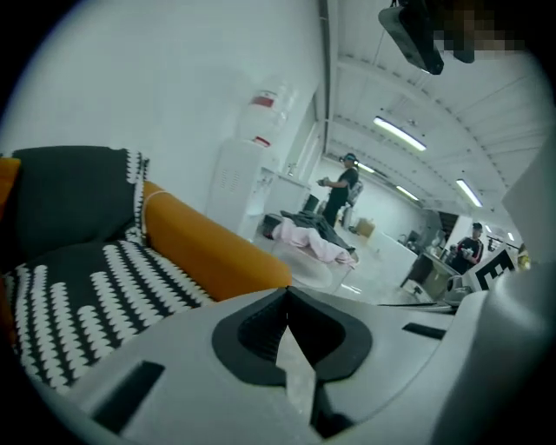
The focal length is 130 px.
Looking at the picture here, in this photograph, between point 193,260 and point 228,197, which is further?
point 228,197

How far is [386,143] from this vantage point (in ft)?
9.448

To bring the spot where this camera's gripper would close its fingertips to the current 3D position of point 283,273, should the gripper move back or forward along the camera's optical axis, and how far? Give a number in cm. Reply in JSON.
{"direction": "forward", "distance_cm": 14.9}

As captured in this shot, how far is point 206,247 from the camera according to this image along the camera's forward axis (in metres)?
0.255

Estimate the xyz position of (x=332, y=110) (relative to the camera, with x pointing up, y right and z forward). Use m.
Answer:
(2.561, 1.170, 2.401)

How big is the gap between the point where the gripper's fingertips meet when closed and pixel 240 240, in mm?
197

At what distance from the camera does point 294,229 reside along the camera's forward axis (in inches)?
25.94

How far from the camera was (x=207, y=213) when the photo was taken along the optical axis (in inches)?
31.91

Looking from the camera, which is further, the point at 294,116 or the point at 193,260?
the point at 294,116

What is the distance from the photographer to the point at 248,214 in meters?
0.762

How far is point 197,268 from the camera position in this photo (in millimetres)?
268

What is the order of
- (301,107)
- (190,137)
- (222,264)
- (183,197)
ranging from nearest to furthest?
(222,264)
(190,137)
(183,197)
(301,107)

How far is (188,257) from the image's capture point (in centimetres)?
27.1

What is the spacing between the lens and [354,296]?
3.338 feet

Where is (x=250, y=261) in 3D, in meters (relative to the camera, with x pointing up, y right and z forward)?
(-0.079, -0.062, 0.253)

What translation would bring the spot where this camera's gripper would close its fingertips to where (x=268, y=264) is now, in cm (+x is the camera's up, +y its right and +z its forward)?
(-3.5, -3.4, 15.0)

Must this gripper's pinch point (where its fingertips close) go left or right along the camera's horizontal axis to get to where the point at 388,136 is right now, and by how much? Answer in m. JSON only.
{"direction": "right", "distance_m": 2.844}

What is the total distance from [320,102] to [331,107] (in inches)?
17.44

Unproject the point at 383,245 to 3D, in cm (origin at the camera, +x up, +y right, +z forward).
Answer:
(-65.6, 277.1, 303.4)

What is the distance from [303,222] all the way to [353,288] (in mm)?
993

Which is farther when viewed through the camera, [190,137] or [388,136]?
[388,136]

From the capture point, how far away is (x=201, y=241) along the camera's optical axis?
0.259 metres

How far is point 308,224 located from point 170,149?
2.546 feet

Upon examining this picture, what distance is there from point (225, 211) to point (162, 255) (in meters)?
0.492

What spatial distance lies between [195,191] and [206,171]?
131 mm

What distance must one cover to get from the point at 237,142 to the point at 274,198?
1.103 m

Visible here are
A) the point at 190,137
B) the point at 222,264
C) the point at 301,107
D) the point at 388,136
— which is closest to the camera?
the point at 222,264
